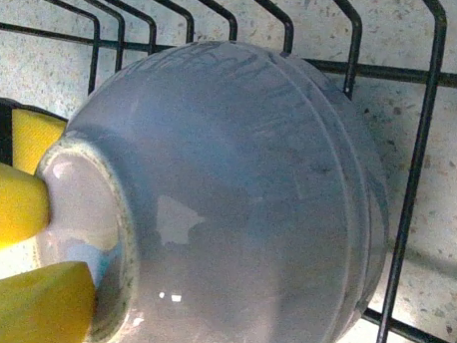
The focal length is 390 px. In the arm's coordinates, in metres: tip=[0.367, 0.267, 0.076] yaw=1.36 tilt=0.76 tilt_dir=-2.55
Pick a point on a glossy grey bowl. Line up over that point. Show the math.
Glossy grey bowl: at (214, 179)
Where the gripper would land: (275, 281)
Offset right in the image: about -0.004 m
Offset up in the image: about 0.025 m
Image right, in the arm's axes = (cos(yaw), sin(yaw)) = (cos(1.36), sin(1.36)) = (0.209, 0.978)
Image up, in the arm's axes = (-sin(yaw), cos(yaw)) = (-0.978, 0.209)
Move = offset right * image right + offset up * image up = -0.004 * (0.209, 0.978) + 0.025 * (-0.978, 0.209) = (-0.025, 0.001) m
Target = tip + move = (0.367, 0.267) + (-0.025, 0.001) = (0.342, 0.268) m
Length of the move = sqrt((-0.025)^2 + 0.001^2) = 0.025 m
Already lined up (within 0.02 m)? 0.025 >= 0.02, so no
